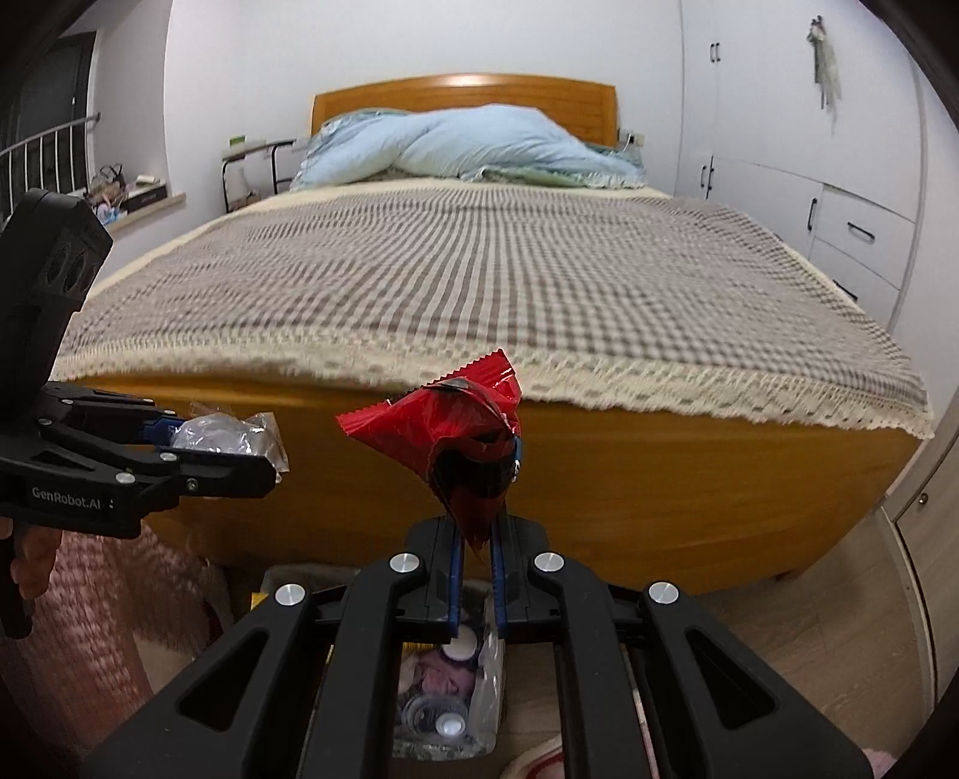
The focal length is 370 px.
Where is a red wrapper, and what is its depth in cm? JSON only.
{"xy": [431, 428], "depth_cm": 9.7}
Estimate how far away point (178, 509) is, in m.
0.351
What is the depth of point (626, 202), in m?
0.793
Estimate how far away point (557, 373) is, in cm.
21.2
